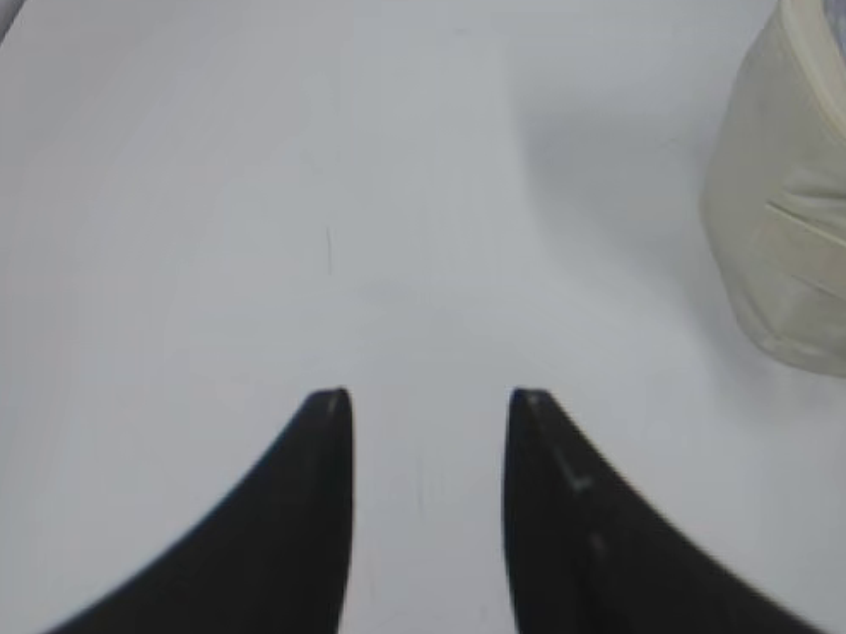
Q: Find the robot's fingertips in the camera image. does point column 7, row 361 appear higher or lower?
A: higher
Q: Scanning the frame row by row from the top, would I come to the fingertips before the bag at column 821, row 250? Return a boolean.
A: false
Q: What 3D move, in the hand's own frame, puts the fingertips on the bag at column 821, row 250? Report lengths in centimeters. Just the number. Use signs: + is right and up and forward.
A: [17.4, -6.7, 23.8]
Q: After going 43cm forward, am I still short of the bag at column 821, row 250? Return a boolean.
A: false
